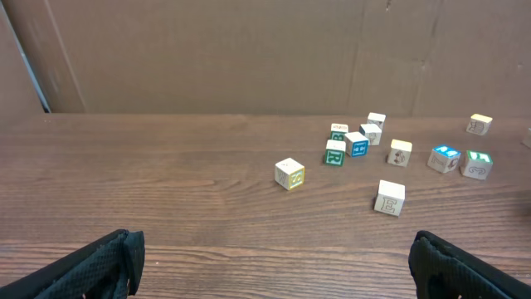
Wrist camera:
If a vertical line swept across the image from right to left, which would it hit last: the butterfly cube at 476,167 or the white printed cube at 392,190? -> the white printed cube
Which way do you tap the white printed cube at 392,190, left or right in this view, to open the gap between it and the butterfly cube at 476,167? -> left
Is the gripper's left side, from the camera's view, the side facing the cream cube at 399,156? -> no
